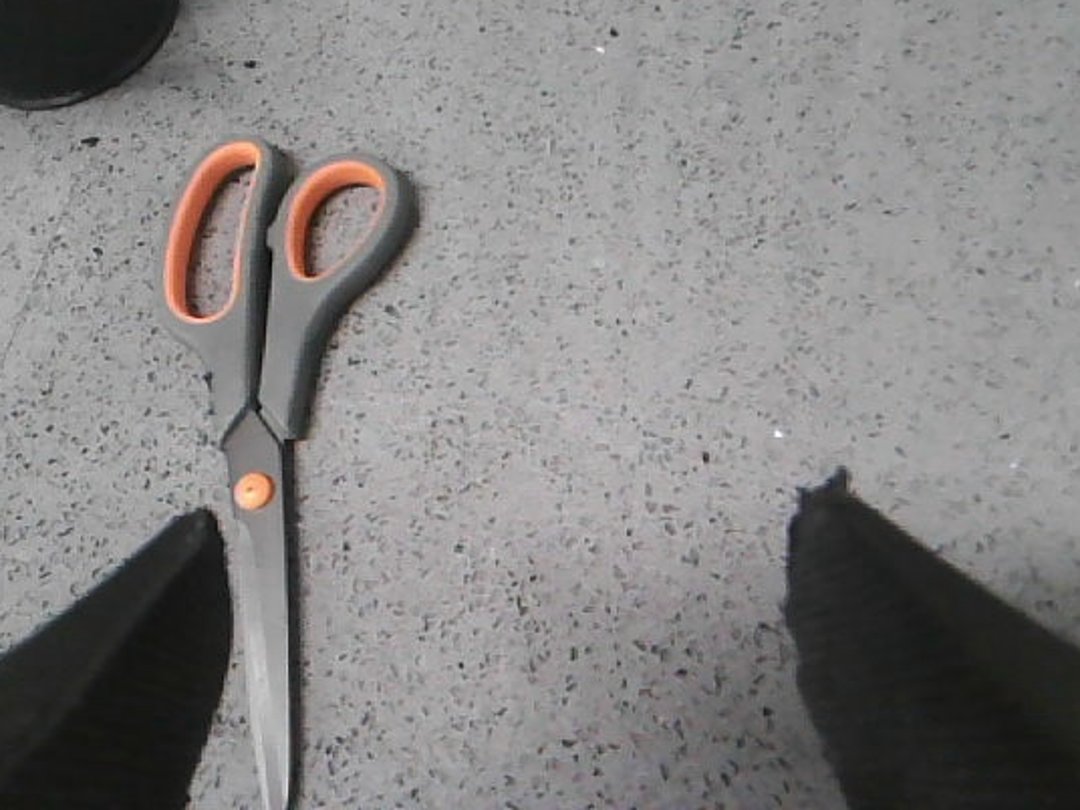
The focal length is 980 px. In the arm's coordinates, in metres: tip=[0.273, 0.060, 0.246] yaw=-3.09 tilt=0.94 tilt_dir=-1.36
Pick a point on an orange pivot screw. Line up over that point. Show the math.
Orange pivot screw: at (254, 488)
Where the gripper would land: (645, 742)
Gap right in the picture ≈ -0.096 m
Gap up in the picture ≈ 0.066 m
Picture right, in the arm's axes = (cos(yaw), sin(yaw)) = (cos(-3.09), sin(-3.09)) = (-0.999, -0.052)
Picture up, in the arm's axes = (-sin(yaw), cos(yaw)) = (0.052, -0.999)
Move = gap right × picture right + gap up × picture up = -0.096 × (-0.999, -0.052) + 0.066 × (0.052, -0.999) = (0.099, -0.061) m
New position = tip + move = (0.273, 0.060) + (0.099, -0.061) = (0.372, -0.001) m
Distance to move = √(0.099² + (-0.061)²) = 0.116 m
Lined up already (within 0.02 m)? 0.116 ≥ 0.02, so no
